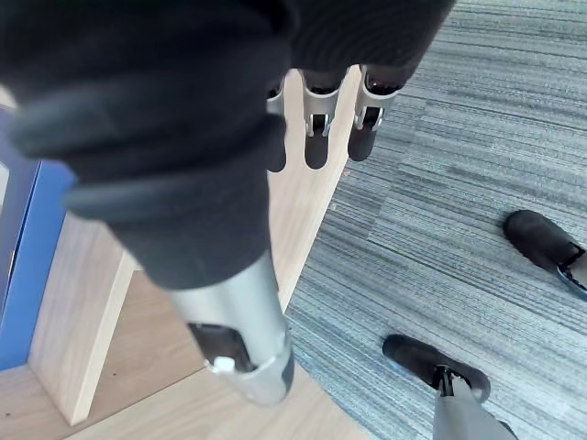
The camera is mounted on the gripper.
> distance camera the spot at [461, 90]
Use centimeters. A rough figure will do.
55cm
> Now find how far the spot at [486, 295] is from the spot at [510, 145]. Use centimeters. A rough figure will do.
28cm
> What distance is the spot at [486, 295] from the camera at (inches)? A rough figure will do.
20in
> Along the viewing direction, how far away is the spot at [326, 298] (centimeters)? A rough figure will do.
66cm
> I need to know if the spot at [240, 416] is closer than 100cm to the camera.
yes
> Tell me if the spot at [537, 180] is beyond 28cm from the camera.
yes
